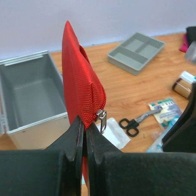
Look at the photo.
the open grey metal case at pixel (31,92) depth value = 57.3 centimetres
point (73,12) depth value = 66.7 centimetres
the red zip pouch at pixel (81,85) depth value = 12.5 centimetres
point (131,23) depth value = 78.7 centimetres
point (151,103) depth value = 56.6 centimetres
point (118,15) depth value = 73.8 centimetres
